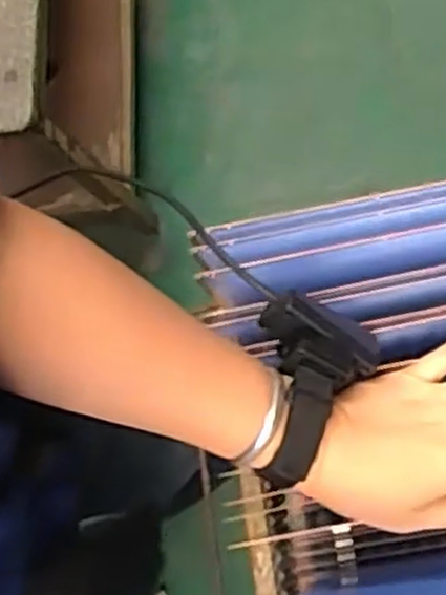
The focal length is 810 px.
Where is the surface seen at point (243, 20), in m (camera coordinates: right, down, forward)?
(0.036, -0.489, 1.399)

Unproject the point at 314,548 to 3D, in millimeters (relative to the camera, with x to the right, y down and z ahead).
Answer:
(100, 263, 893)

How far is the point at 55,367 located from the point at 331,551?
22.80 inches

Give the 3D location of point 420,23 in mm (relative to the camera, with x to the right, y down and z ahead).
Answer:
(353, -493, 1391)

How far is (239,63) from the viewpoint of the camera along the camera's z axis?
140.7 centimetres

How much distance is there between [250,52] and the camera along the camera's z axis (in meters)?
1.403

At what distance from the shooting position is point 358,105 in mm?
1407

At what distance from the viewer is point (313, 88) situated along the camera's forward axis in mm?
1407

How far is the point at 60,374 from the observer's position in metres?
0.396

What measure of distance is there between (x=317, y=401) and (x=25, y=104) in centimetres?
60.9

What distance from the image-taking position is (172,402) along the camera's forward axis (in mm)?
422

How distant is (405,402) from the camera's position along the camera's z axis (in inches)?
18.61

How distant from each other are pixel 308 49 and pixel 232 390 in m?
1.102

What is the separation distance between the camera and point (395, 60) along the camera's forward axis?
1.395 meters

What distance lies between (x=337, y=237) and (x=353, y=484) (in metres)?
0.161

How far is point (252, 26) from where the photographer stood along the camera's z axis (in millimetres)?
1399

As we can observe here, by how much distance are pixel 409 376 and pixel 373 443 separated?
0.051 meters

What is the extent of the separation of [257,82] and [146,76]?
19.4 cm
